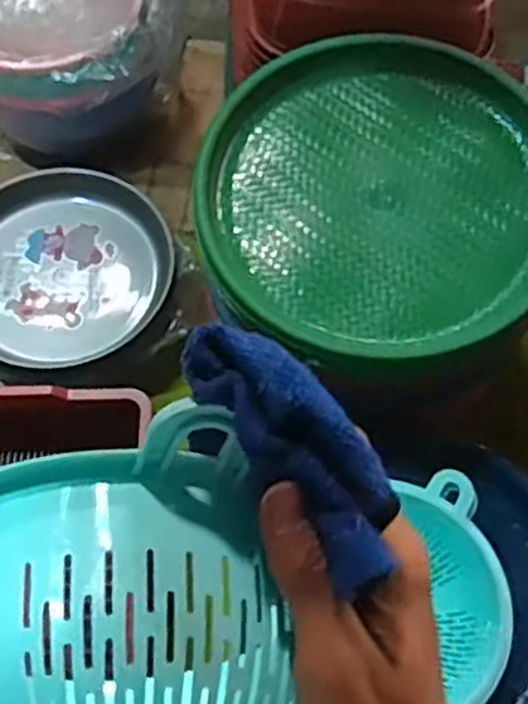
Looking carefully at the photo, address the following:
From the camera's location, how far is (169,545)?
11.21 inches

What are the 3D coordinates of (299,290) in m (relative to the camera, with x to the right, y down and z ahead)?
(0.036, -0.063, 0.783)

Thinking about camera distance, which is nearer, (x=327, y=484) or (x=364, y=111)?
(x=327, y=484)

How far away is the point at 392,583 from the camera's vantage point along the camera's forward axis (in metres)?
0.278

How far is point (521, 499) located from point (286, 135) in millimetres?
487

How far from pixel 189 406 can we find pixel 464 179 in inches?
25.16

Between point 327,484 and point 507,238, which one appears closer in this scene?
point 327,484

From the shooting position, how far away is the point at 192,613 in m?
0.272

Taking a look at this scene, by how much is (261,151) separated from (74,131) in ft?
1.675

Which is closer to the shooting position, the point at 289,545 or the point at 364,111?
the point at 289,545

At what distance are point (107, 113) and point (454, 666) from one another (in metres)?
0.954

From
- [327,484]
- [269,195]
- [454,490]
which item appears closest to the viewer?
[327,484]

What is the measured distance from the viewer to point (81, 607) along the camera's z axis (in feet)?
0.870

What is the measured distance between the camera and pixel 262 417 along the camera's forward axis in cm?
26.2

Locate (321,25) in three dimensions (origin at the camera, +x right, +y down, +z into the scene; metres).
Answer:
(0.070, -0.395, 0.929)

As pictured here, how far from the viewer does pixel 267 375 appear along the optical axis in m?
0.262

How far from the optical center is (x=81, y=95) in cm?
104.9

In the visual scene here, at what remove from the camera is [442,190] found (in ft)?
2.723

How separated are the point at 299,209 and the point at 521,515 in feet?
1.383

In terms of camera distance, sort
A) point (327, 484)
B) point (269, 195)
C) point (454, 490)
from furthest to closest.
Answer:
point (269, 195), point (454, 490), point (327, 484)

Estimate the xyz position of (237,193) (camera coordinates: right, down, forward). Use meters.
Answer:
(-0.028, -0.172, 0.832)

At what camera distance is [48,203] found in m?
1.067

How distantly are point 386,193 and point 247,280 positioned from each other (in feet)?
0.612
